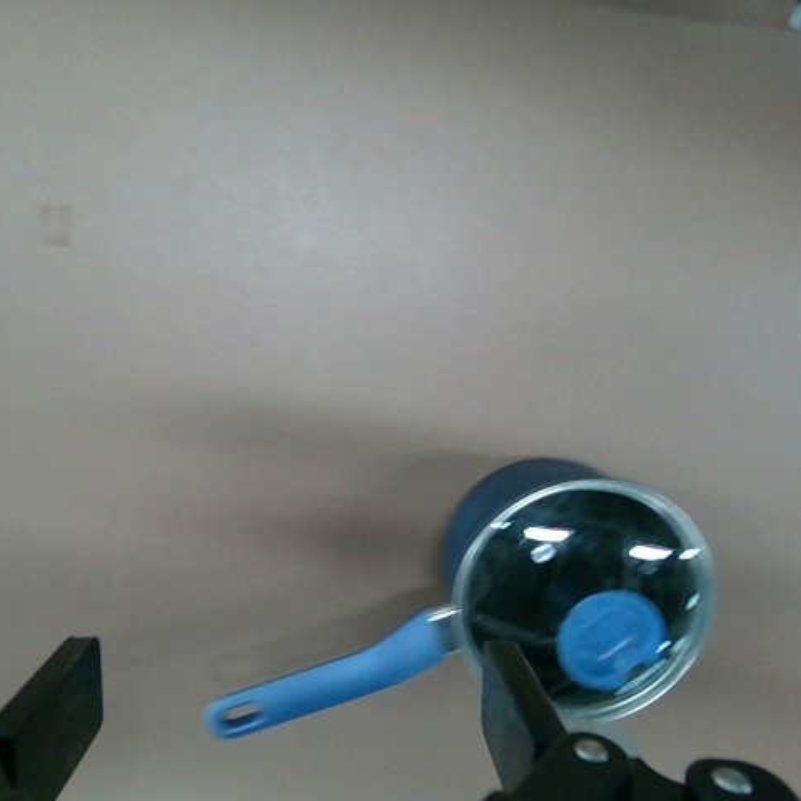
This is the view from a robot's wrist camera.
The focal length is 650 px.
wrist-cam gripper alignment to the handle @ column 331, row 681 ... 0.7 centimetres to the right, 13.8 centimetres down
L/R of the pot @ column 516, row 499 w.r.t. gripper ... right
the pot @ column 516, row 499 axial distance ahead of gripper ... 25.2 centimetres
remaining stroke from the fingertips to the handle @ column 331, row 681 ... 24.4 centimetres
